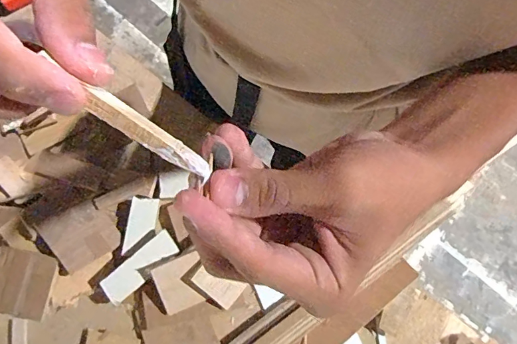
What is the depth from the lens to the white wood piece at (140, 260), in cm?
56.2
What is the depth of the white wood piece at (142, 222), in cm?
58.5
